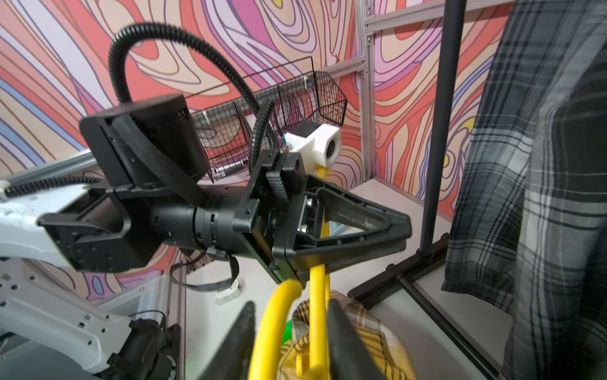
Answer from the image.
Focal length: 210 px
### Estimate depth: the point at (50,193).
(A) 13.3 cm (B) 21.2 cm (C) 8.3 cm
B

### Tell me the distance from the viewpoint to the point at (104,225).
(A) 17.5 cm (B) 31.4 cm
A

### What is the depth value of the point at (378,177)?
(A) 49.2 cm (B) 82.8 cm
B

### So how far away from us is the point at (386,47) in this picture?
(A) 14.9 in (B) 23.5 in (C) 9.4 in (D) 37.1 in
B

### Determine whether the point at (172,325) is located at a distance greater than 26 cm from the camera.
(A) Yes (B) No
A

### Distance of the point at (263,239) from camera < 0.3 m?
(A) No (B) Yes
B

